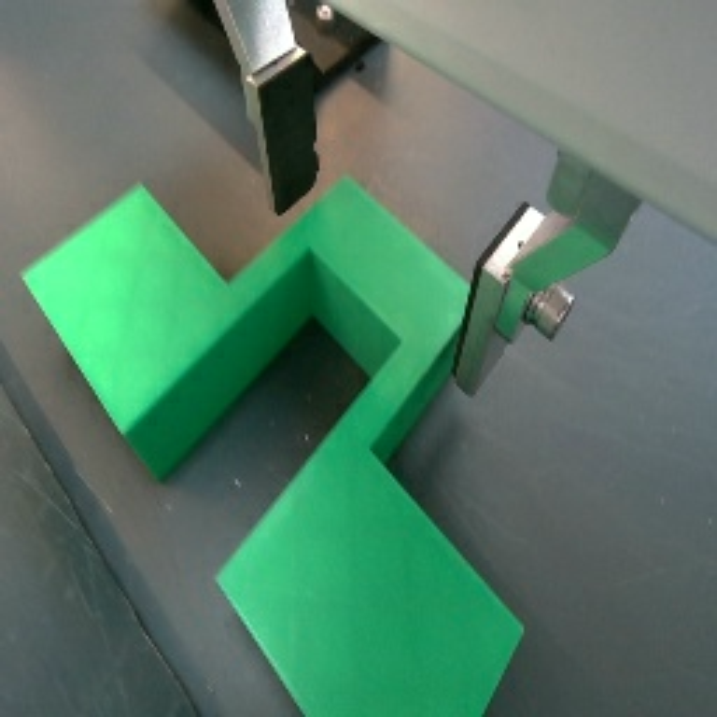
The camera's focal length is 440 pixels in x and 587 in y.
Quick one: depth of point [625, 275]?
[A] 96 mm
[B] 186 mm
B
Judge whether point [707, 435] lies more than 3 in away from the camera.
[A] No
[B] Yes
B
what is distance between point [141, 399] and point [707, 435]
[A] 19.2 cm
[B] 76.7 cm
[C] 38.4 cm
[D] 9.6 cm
A
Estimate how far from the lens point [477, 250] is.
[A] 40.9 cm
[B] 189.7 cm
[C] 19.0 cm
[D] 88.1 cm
C
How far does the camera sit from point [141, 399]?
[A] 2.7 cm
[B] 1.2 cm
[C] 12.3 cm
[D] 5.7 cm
C
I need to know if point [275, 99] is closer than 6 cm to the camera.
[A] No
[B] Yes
A
